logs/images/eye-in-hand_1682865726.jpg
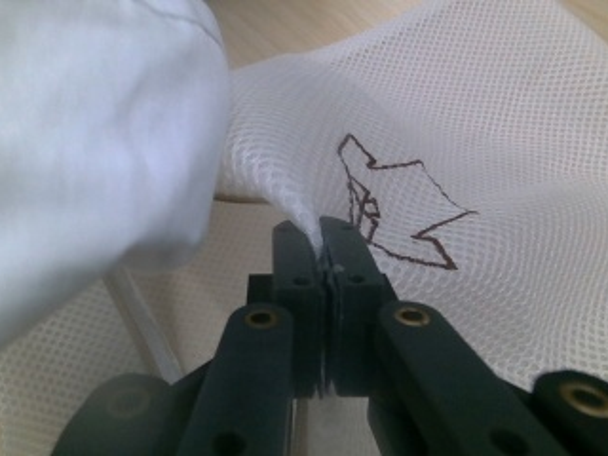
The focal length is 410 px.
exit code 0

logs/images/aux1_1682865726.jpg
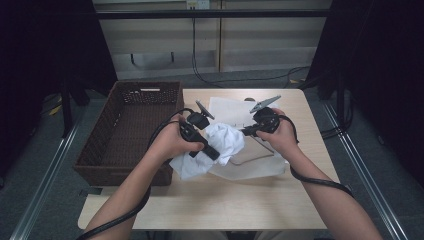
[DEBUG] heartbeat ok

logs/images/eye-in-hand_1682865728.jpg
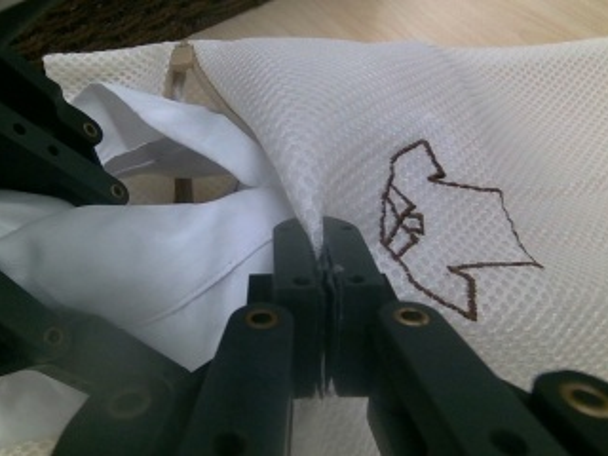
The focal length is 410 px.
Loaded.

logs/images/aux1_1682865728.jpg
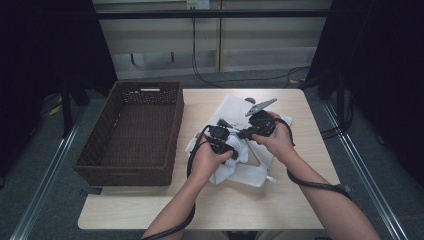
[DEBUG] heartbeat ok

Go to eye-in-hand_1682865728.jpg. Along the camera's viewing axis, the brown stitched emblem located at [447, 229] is 7.4 inches out.
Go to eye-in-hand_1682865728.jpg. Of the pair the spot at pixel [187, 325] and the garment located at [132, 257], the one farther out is the garment located at [132, 257].
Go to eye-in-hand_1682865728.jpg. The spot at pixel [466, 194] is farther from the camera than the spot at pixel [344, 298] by 4.7 inches.
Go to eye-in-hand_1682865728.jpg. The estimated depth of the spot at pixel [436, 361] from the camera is 2.5 inches.
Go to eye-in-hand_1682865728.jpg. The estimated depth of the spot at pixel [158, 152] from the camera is 6.7 inches.
